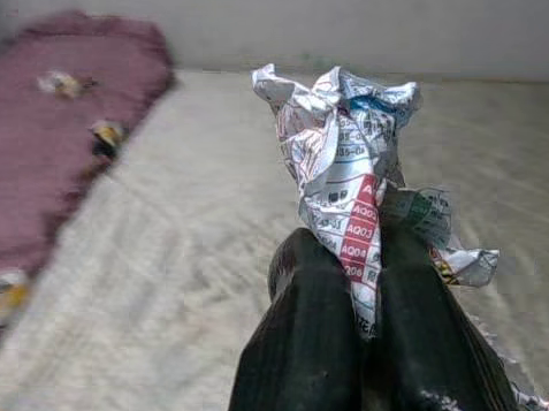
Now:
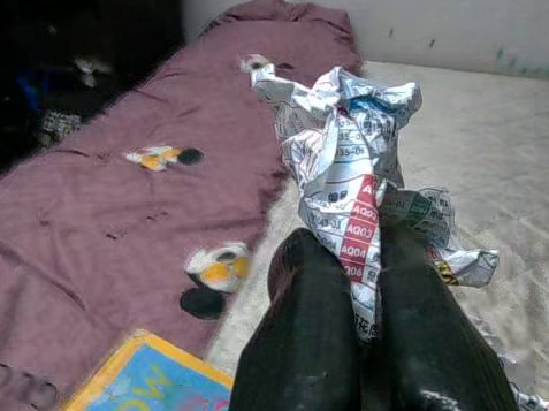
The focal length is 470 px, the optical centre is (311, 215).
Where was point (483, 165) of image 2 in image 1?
[283, 161]
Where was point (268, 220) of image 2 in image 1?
[59, 243]
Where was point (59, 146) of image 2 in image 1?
out of view
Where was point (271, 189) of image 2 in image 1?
[62, 211]
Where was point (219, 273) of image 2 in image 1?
out of view
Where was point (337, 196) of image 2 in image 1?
moved
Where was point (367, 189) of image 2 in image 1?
moved
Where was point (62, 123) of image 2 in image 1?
out of view
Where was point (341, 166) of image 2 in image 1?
moved
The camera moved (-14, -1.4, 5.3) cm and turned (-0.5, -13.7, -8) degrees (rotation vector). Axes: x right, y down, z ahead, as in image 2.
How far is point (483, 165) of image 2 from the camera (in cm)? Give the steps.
Same point in image 1: (283, 161)
Lens distortion: small
With the camera's turn undone = (283, 161) rotated by (0.5, 13.7, 8) degrees = (404, 160)
Parallax in x = 404 − 483 = -79 px
Pixels from centre = 404 − 311 = 93 px
Depth = (focal length × move right − pixels from centre × move ahead) ÷ parallax = (470 × (-14) − 93 × 5.3) ÷ (-79) = (-6580 − 492.9) ÷ (-79) = -7072.9 ÷ (-79) = 89.5 cm
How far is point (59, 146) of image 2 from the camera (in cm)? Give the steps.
Same point in image 1: out of view, so can't triangulate
Depth by eye ≈ 88.9 cm
